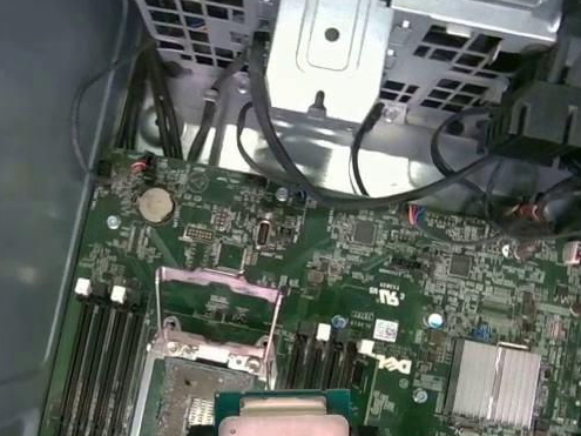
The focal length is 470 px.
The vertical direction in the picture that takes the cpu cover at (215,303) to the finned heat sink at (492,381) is down.
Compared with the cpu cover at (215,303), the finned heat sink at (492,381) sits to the right in the photo.
